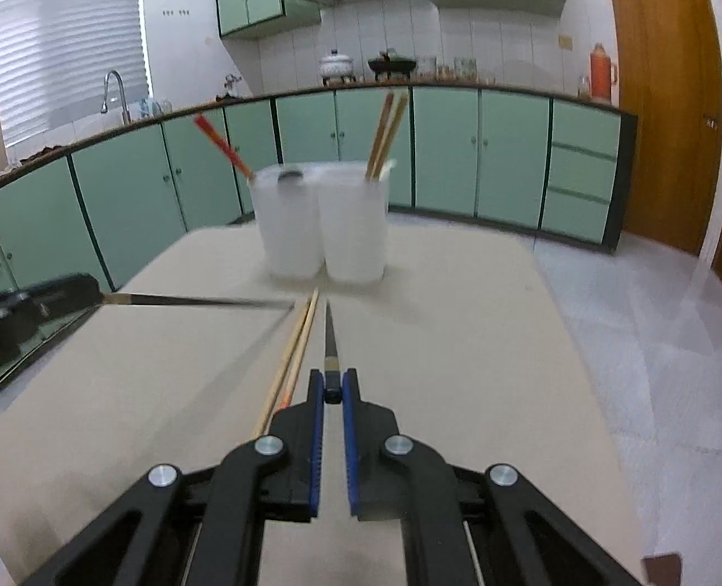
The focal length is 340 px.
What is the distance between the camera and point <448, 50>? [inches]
67.9 in.
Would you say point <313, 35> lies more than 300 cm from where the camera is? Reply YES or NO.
NO.
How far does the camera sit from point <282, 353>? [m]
0.291 m.
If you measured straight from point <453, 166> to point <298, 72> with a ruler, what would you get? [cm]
154.9 cm.
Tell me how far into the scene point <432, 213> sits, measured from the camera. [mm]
1879 mm.
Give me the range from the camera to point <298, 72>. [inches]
88.0 in.
